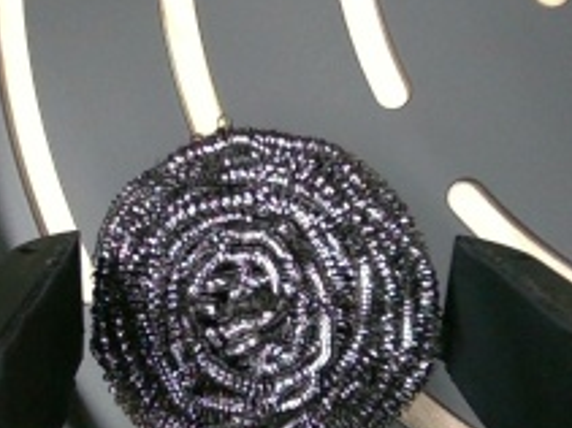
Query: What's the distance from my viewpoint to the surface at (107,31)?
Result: 13.5 cm
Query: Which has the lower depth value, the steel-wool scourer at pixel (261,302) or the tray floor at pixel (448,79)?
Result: The steel-wool scourer
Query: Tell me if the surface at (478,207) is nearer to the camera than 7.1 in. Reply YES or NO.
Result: YES
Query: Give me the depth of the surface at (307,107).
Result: 13.5 cm
